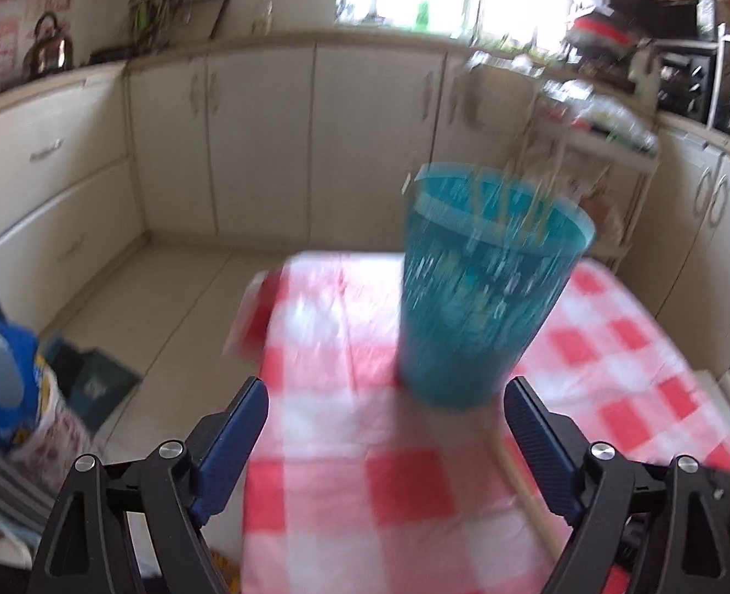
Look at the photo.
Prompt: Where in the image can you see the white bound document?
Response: I can't tell, because I don't see any white bound document.

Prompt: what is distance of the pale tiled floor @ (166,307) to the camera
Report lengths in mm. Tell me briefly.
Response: It's 959 millimetres away.

